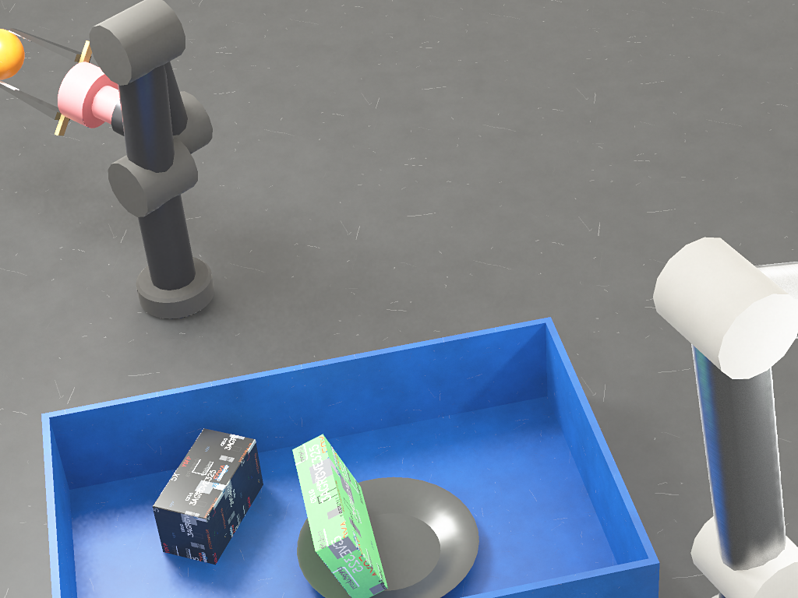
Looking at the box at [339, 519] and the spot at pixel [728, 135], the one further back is the spot at pixel [728, 135].
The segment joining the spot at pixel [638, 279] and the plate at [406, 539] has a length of fifty-four centimetres.
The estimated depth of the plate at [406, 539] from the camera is one hundred eighty-eight centimetres.
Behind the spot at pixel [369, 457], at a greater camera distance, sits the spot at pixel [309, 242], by thirty-four centimetres.
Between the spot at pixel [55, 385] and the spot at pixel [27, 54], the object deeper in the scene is the spot at pixel [27, 54].
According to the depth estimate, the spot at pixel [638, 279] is two hundred twenty-two centimetres from the camera.
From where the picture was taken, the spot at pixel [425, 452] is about one hundred ninety-nine centimetres away.
